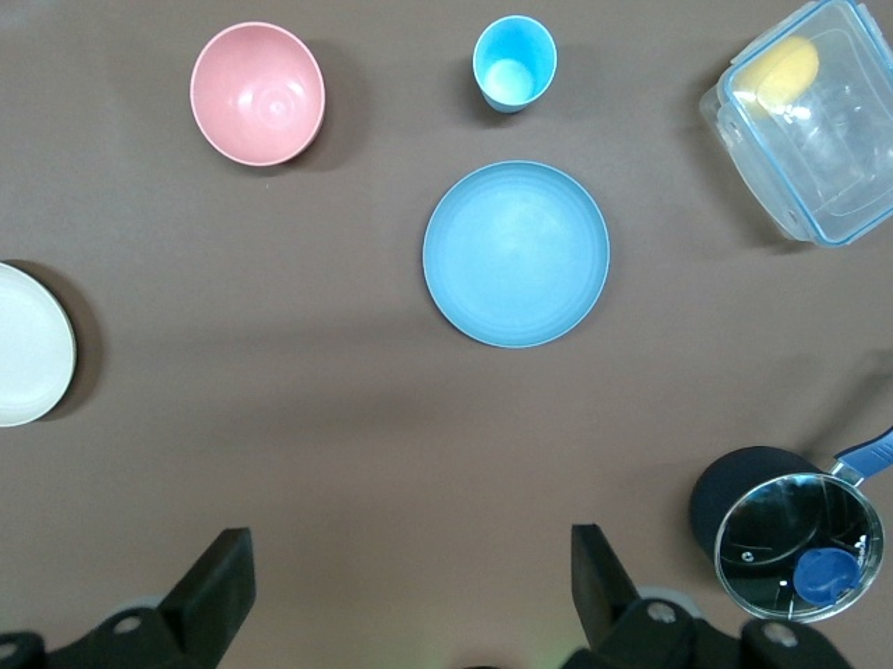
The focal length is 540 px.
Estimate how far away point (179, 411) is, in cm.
64.6
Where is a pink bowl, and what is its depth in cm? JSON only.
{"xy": [256, 89], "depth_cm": 56.7}
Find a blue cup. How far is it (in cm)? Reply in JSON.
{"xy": [516, 55], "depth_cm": 55.1}
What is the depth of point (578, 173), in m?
0.581
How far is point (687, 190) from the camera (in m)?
0.577
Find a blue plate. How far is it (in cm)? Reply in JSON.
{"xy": [516, 251], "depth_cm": 59.3}
